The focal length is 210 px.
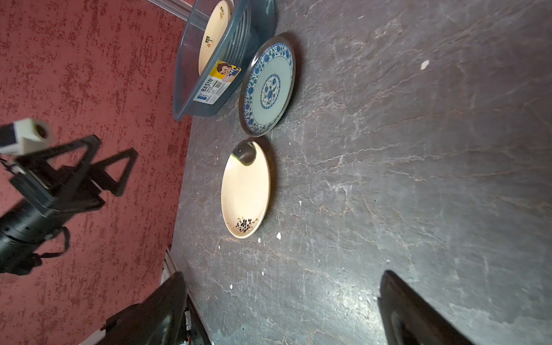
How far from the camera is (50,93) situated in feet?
1.739

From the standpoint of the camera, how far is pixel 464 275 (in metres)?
0.145

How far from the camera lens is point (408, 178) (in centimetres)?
17.8

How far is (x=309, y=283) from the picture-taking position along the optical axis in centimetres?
24.8

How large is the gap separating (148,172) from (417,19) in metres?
0.740

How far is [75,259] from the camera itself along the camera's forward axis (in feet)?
1.984

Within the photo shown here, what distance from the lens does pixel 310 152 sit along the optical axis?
0.268m

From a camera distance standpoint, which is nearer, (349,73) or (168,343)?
(168,343)

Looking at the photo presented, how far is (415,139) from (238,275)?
1.063 feet

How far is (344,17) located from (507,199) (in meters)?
0.232

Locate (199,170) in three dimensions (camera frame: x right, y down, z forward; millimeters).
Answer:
(-206, -6, 579)

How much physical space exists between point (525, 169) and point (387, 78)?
0.390ft

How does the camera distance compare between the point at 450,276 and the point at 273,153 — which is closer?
the point at 450,276

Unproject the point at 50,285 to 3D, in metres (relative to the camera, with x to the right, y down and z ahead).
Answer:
(-0.596, 0.279, 0.580)

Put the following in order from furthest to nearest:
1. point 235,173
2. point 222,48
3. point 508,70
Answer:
1. point 235,173
2. point 222,48
3. point 508,70

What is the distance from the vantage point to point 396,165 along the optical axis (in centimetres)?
18.6

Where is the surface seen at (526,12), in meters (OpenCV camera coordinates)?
(0.163, -0.097, 0.131)

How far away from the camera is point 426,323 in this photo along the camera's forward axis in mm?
66

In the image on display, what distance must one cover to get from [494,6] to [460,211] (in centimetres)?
13.9

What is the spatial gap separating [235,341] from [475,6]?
47.4 cm

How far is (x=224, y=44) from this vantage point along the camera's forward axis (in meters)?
0.324

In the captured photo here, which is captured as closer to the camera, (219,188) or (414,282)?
(414,282)

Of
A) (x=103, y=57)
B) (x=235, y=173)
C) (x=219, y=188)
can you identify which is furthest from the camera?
(x=103, y=57)
